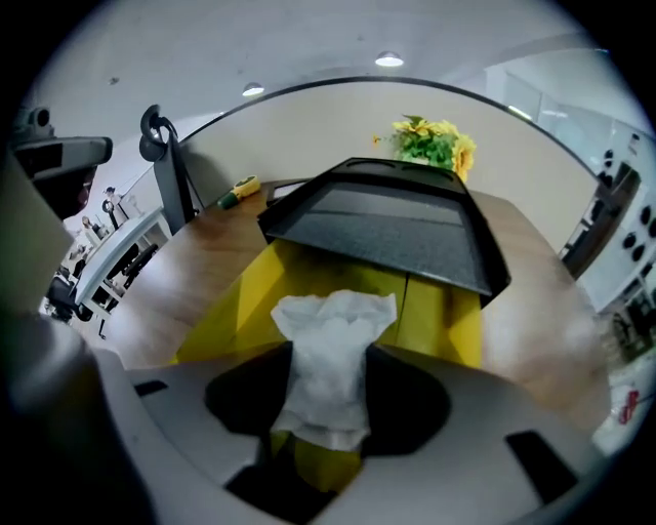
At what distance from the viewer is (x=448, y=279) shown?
8.8 cm

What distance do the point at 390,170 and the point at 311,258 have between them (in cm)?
17.9

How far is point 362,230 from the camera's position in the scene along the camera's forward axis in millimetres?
132

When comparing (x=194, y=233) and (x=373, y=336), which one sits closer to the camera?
(x=373, y=336)

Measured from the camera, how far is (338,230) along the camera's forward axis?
13.6cm

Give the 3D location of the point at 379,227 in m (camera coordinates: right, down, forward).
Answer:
(0.046, -0.034, 0.133)

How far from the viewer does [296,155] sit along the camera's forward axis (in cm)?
40.9

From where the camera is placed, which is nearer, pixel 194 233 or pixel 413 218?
pixel 413 218

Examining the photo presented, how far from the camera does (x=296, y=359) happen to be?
0.096 metres

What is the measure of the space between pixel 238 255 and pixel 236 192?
0.280 m

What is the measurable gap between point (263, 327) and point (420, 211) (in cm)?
20.2

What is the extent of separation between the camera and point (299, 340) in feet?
0.324

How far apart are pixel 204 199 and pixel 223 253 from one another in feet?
2.111

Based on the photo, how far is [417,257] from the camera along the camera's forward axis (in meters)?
0.104

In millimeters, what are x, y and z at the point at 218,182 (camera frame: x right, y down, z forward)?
(-460, -352, 527)

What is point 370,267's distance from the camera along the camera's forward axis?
0.579ft

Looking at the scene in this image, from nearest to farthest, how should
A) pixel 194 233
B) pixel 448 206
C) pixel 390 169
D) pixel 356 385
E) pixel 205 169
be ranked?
pixel 356 385 < pixel 448 206 < pixel 390 169 < pixel 194 233 < pixel 205 169

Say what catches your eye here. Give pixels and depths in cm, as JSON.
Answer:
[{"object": "black lid", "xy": [390, 231], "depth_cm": 12.7}, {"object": "white tissue", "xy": [330, 339], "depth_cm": 9.7}]
